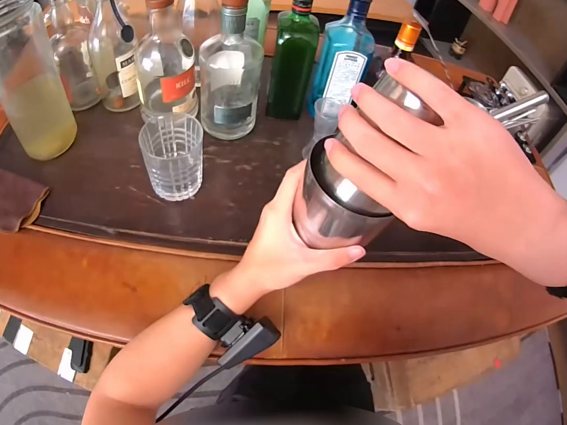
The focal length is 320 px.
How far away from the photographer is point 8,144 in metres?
0.442

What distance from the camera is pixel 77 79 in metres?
0.450

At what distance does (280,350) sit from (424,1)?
5.828ft

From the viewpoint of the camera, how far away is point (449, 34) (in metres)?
1.423

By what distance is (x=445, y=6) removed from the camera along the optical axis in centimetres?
129.3

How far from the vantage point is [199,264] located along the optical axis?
15.14 inches

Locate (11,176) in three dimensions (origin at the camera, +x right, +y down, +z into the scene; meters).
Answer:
(-0.458, -0.044, 0.402)

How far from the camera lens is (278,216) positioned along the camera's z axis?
300mm

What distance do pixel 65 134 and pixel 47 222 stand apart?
0.144 meters

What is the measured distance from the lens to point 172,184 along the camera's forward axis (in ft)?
1.299

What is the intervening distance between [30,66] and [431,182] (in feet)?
1.616

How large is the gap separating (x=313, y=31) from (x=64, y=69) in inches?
16.27

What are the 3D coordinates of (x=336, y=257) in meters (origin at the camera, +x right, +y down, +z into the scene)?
(0.045, 0.039, 0.275)

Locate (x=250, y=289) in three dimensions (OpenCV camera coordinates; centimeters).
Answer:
(-3.0, 7.3, 30.2)

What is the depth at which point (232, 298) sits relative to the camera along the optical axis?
0.985 ft

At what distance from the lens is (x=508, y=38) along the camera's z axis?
3.095 feet
